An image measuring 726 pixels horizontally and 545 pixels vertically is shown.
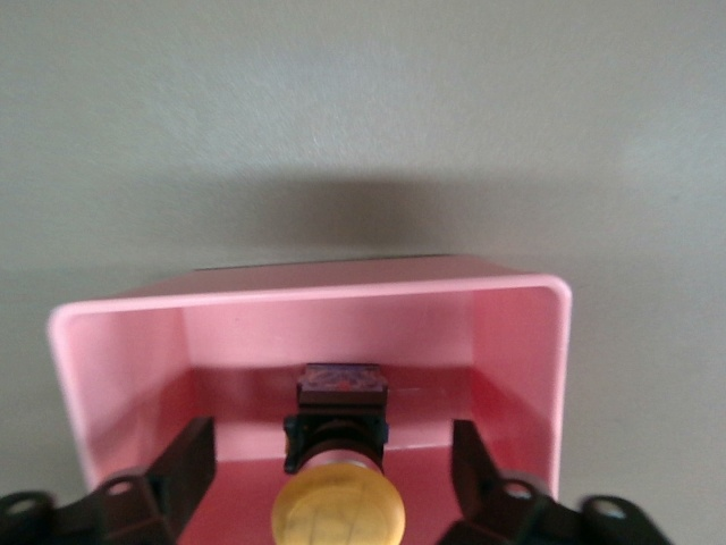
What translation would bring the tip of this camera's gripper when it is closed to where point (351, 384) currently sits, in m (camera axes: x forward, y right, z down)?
(0.007, 0.005, -0.017)

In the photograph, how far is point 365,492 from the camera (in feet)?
0.39

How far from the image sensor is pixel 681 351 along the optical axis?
20.4cm

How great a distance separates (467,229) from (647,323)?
0.10 metres

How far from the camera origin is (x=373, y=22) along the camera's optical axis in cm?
16.6

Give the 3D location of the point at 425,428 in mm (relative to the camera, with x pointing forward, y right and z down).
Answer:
(206, 28, 72)

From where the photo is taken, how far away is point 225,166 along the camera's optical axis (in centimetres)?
17.4

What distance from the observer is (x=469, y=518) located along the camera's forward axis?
9.2cm

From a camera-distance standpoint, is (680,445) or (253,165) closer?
(253,165)

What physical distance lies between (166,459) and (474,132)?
0.16 m

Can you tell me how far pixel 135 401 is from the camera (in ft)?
0.49

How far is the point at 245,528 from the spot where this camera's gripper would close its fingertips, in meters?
0.06

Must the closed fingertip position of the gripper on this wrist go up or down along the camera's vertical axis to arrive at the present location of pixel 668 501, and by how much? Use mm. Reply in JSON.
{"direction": "down", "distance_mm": 56}

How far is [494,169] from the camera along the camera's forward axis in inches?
7.10

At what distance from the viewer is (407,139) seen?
0.577 feet

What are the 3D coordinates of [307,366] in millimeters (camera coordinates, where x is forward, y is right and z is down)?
(192, -25, 40)

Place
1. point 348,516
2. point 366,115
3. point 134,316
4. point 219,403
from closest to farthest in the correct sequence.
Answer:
point 348,516
point 134,316
point 366,115
point 219,403

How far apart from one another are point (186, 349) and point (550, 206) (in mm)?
168

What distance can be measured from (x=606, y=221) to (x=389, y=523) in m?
0.15

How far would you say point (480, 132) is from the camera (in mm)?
177

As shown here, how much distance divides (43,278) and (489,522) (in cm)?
19.0

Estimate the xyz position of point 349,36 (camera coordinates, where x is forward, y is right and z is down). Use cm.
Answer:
(16.6, -0.6, -9.1)

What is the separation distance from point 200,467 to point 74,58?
0.507ft

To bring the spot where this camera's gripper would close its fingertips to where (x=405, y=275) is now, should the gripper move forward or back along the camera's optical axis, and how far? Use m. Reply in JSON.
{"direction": "back", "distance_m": 0.025}

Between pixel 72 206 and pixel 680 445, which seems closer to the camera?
pixel 72 206

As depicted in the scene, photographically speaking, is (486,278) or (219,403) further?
(219,403)

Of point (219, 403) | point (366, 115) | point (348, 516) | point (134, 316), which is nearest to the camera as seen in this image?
point (348, 516)
